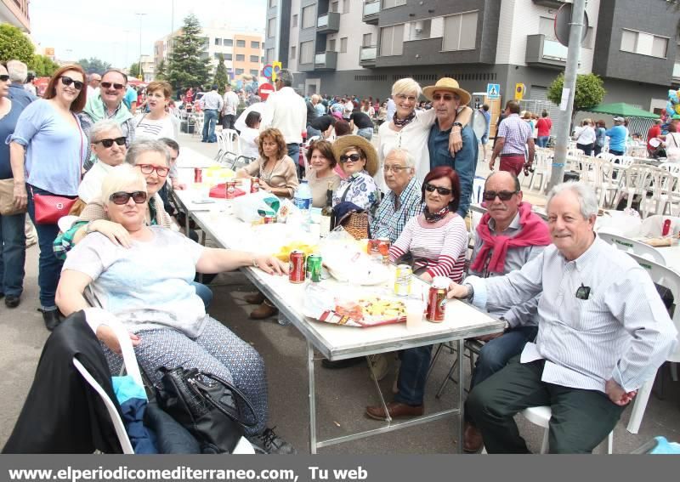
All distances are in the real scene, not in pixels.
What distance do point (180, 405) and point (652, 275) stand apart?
108 inches

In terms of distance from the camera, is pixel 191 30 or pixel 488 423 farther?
pixel 191 30

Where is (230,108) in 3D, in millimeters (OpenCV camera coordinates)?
(-3413, -4143, 17359)

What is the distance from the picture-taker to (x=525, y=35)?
82.7 ft

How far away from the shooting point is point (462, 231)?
3.46 m

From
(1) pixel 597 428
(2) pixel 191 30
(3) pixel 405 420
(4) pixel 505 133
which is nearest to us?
(1) pixel 597 428

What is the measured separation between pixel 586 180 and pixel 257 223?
8.48 meters

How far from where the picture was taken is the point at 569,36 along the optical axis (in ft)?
26.1

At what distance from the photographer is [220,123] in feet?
64.9

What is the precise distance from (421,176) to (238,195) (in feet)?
5.37

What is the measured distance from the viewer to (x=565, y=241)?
2523 millimetres

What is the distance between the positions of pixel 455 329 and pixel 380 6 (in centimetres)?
3306

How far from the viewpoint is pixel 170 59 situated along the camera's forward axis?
5078 centimetres

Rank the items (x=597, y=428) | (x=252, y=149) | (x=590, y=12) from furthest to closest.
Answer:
(x=590, y=12)
(x=252, y=149)
(x=597, y=428)

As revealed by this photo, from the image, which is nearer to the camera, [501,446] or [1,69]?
[501,446]

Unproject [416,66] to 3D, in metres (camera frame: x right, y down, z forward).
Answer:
(4.16, -9.43, 30.08)

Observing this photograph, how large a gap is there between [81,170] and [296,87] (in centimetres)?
4166

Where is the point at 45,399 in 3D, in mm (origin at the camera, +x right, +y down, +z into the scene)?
(-821, 443, 1548)

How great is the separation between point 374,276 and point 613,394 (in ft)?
4.07

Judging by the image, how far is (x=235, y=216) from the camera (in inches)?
174

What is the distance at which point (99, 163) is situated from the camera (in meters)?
3.70

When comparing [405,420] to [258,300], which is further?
[258,300]

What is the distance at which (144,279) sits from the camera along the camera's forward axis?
2639 millimetres
